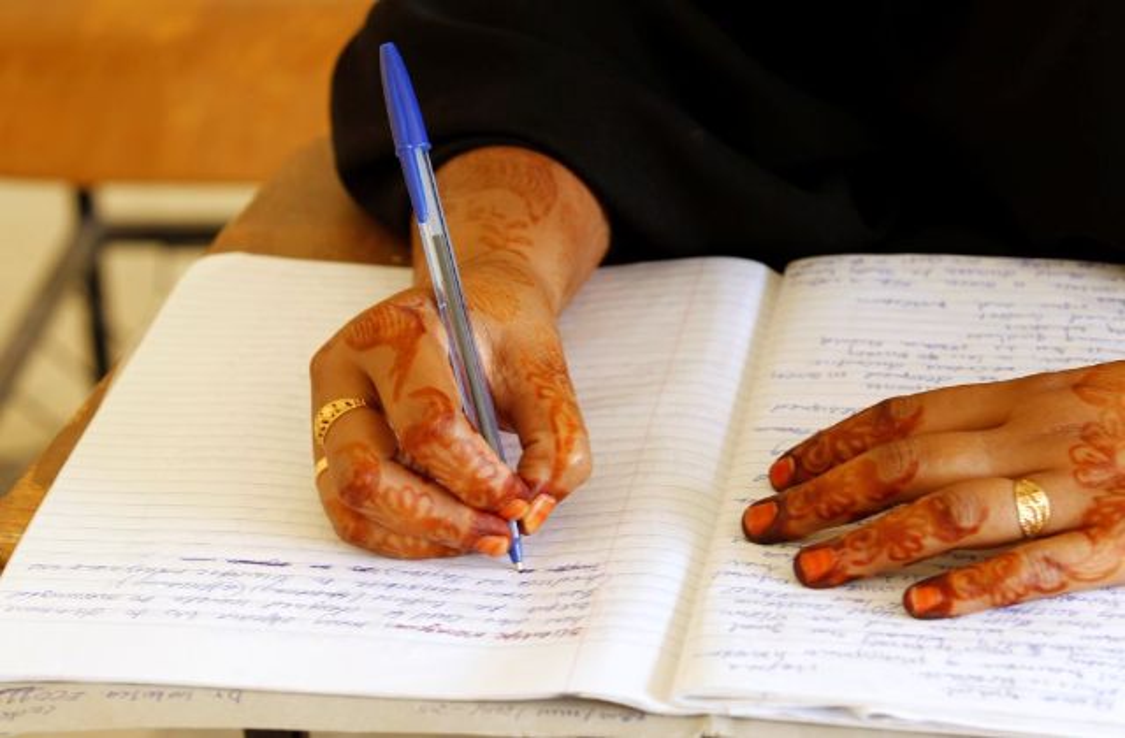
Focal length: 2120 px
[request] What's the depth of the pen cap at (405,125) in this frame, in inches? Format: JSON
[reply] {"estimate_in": 21.6}
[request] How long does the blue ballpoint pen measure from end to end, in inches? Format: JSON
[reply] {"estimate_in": 5.5}
